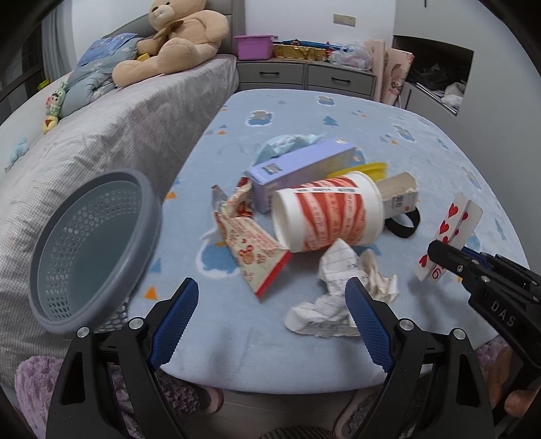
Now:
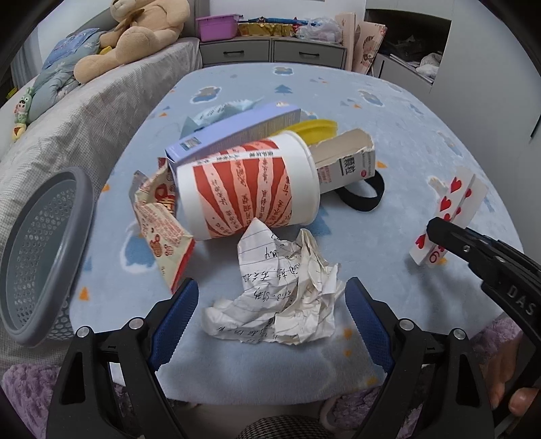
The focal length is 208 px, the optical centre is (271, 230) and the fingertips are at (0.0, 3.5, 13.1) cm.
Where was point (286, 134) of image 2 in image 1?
[357, 174]
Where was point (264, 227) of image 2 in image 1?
[346, 245]
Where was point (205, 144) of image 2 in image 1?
[286, 171]
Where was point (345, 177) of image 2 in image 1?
[393, 210]
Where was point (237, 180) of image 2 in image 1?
[330, 208]
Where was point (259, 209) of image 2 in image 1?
[343, 232]
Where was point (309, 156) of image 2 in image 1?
[378, 194]
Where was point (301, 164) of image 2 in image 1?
[372, 200]
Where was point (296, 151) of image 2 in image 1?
[368, 189]
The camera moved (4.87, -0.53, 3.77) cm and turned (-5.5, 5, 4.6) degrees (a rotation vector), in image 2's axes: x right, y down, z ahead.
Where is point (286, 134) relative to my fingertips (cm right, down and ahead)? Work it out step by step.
In image 1: (357, 174)
Lens distortion: too large to triangulate
Depth ≈ 12.8 cm
Right of the camera ≈ 1.0 cm
Down from the camera ≈ -6.4 cm
From the fingertips = (right, down, depth) - fingertips = (1.0, -6.4, 12.8) - (0.0, 3.5, 13.1) = (1.0, -9.9, -0.3) cm
Would closing now pinch that exact spot? no
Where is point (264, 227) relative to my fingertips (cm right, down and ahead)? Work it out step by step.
In image 1: (346, 245)
Lens distortion: too large to triangulate
Depth ≈ 11.7 cm
Right of the camera = (x - centre x) × depth / focal length = (264 - 271) × 11.7 / 208 = -0.4 cm
Down from the camera = (y - centre y) × depth / focal length = (227 - 230) × 11.7 / 208 = -0.2 cm
From the fingertips = (right, down, depth) - fingertips = (-0.4, -0.2, 11.7) - (0.0, 3.5, 13.1) = (-0.4, -3.7, -1.4) cm
Would closing now pinch that exact spot? no
